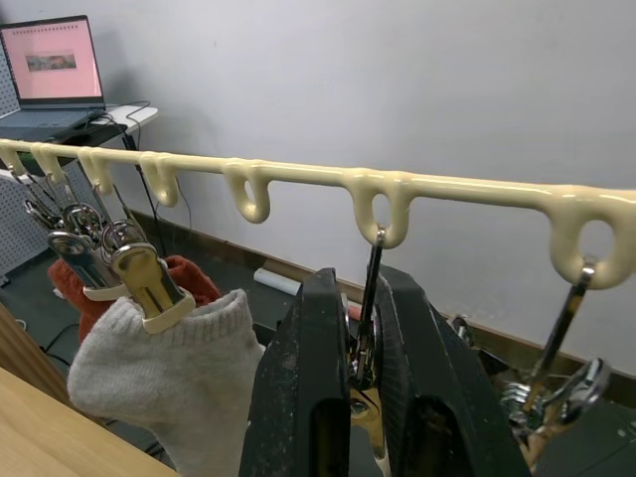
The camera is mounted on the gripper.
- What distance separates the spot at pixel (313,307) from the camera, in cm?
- 7.8cm.
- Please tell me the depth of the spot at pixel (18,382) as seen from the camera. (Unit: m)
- 0.357m.
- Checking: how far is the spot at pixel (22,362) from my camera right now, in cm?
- 45.3cm.
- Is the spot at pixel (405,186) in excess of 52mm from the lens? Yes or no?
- Yes.
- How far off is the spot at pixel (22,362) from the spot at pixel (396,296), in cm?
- 53.9cm.
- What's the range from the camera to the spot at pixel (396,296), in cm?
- 8.1cm.
